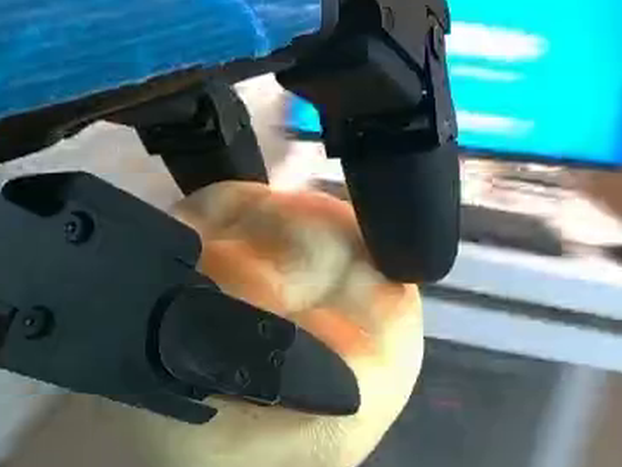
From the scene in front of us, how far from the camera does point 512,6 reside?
0.996 m

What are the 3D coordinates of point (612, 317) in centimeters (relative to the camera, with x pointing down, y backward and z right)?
(11.8, -93.4, 42.4)

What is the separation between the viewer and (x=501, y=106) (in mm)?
1022

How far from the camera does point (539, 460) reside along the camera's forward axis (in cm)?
125.1

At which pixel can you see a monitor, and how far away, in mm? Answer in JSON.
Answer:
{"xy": [548, 40], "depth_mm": 1005}

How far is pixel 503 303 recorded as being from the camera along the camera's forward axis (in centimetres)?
94.8

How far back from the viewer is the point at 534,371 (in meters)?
1.242

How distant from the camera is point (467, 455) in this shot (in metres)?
1.274

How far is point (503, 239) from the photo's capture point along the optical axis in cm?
100.5

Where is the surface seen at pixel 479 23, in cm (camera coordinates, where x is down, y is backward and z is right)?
(-31.4, -100.1, 25.2)

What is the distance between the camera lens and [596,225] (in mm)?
1201

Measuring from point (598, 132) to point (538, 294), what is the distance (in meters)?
0.291
